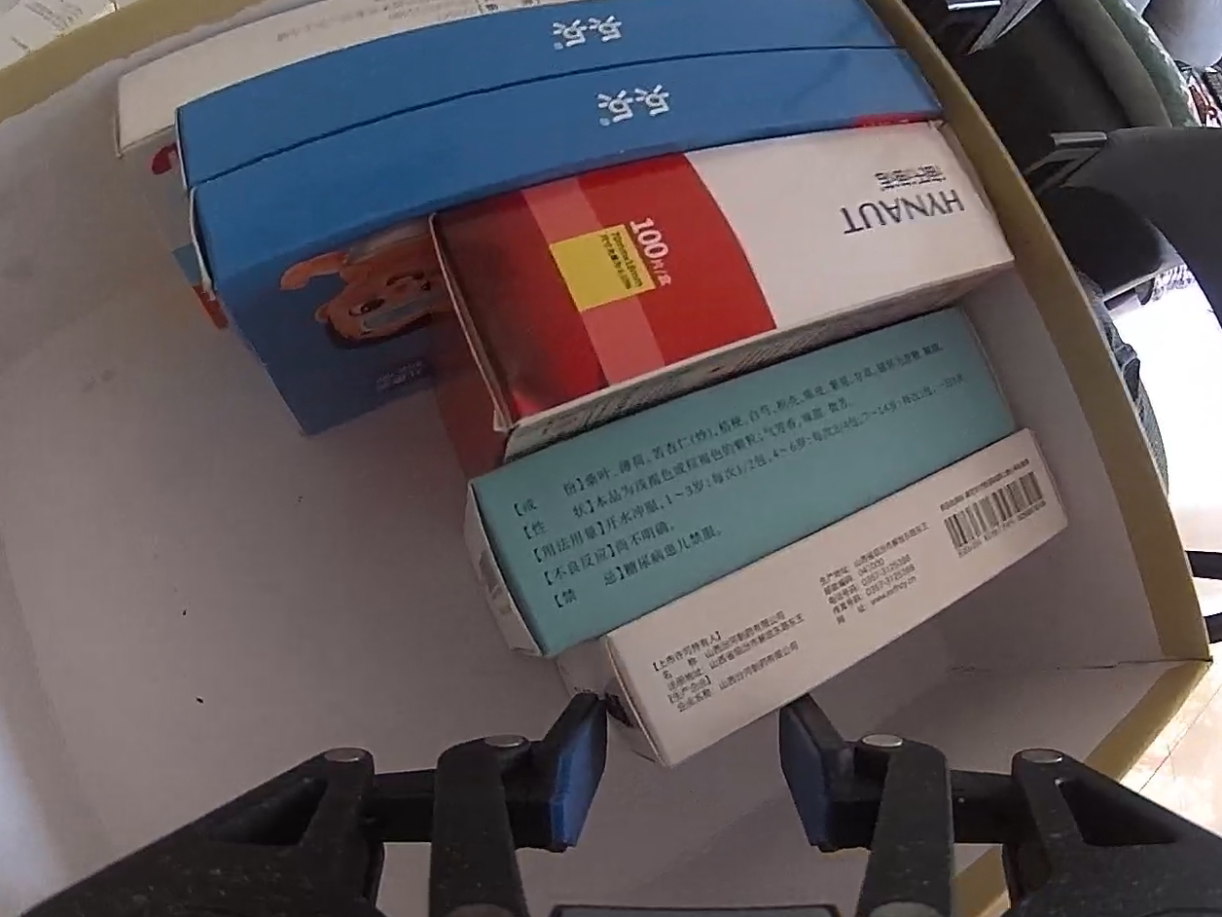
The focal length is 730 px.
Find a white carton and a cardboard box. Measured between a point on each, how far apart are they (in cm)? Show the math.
White carton: pixel (744, 645), depth ≈ 15.0 cm
Cardboard box: pixel (603, 294), depth ≈ 12.6 cm
Gap across the image ≈ 7.1 cm
Depth gap = 15.0 - 12.6 = 2.4 cm
Straight-line distance = √(gap across the image² + depth gap²) = √(7.1² + 2.4²) = 7.5 cm
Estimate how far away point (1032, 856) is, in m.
0.07
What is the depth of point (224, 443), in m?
0.19
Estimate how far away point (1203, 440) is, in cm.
158.6
